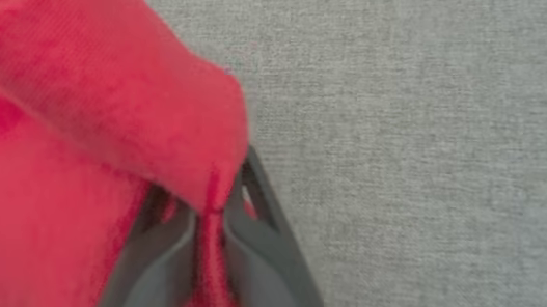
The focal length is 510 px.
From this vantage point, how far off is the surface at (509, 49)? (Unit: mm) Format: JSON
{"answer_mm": 189}

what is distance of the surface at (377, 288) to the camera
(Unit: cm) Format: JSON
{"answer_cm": 16.3}

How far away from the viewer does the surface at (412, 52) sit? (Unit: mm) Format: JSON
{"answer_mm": 191}

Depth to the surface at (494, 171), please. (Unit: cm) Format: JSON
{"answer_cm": 17.3}

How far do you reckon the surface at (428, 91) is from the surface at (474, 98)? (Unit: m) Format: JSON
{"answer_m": 0.015}

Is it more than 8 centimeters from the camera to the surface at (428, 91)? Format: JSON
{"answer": true}

